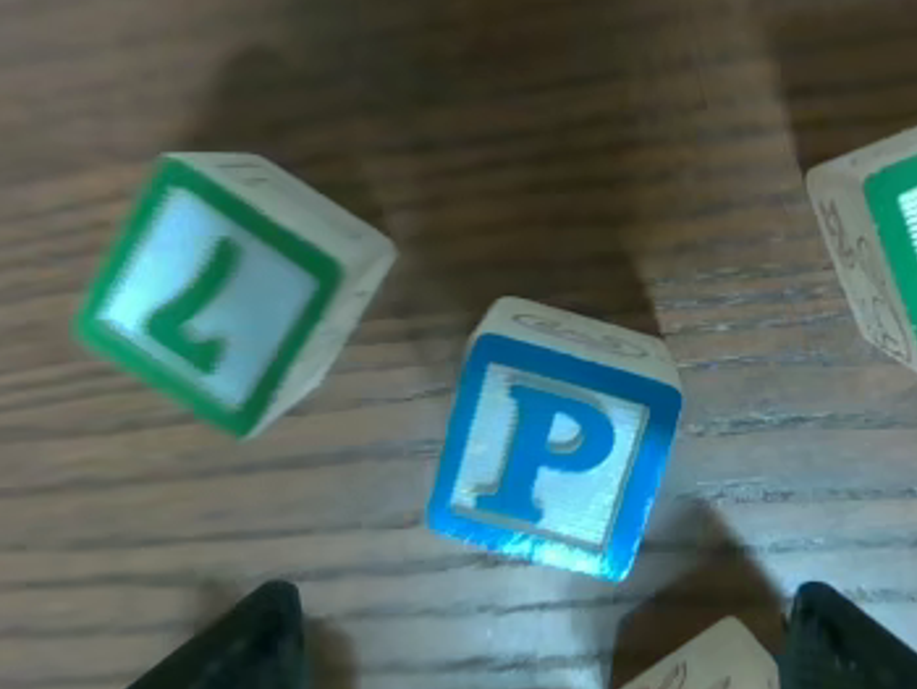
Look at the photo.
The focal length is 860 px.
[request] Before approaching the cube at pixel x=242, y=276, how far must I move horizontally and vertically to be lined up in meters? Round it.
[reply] left by 0.04; up by 0.03
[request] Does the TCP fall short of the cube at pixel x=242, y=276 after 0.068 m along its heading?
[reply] no
